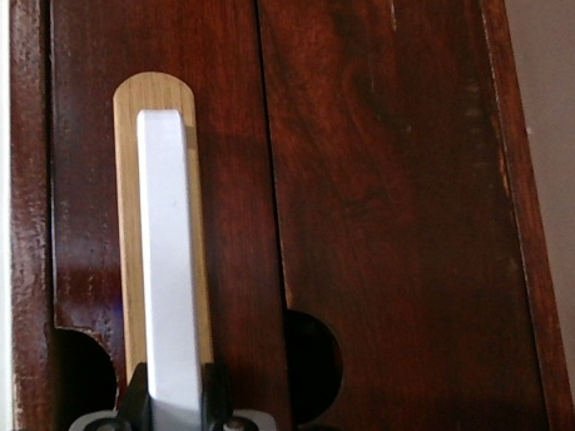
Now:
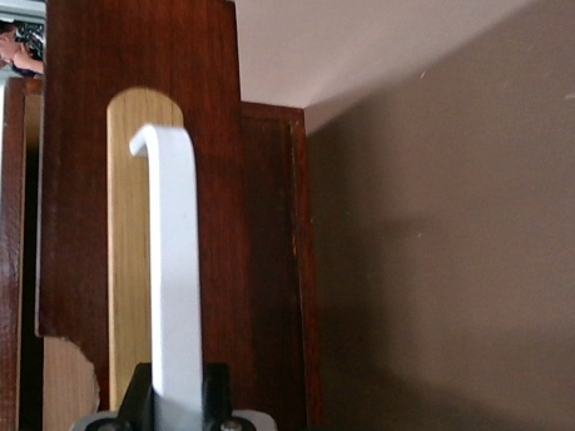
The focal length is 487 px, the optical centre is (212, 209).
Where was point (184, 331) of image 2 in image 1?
moved
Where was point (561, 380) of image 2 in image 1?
out of view
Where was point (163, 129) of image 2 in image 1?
moved
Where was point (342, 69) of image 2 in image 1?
out of view
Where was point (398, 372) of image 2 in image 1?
out of view
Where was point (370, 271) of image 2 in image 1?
out of view
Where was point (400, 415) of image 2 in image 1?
out of view
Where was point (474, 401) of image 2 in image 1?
out of view
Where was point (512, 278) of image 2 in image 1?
out of view
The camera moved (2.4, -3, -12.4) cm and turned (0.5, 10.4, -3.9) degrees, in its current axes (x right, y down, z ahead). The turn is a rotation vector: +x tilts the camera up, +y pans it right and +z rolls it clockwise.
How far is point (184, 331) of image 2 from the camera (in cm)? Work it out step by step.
In image 1: it moved, so can't triangulate
Depth ≈ 13.7 cm
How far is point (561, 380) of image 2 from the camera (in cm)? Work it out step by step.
In image 1: out of view, so can't triangulate
Depth ≈ 17.6 cm
